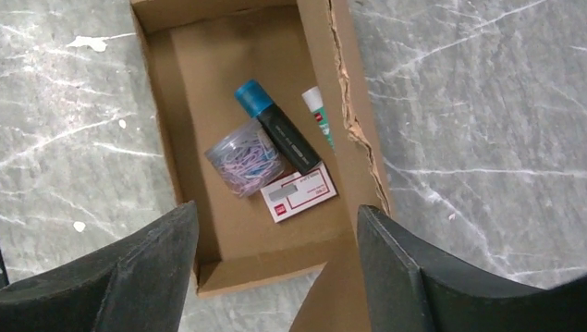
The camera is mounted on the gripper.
### Estimate the real-world distance between pixel (294, 109) and pixel (101, 164).
A) 6.4 cm
B) 19.7 cm
C) 13.5 cm
D) 9.3 cm
B) 19.7 cm

### How far away does pixel (568, 9) sit from the point where this was shot?
A) 46.5 cm
B) 23.5 cm
A) 46.5 cm

### Distance of pixel (419, 325) from the lens?
A) 7.6 cm
B) 13.6 cm
A) 7.6 cm

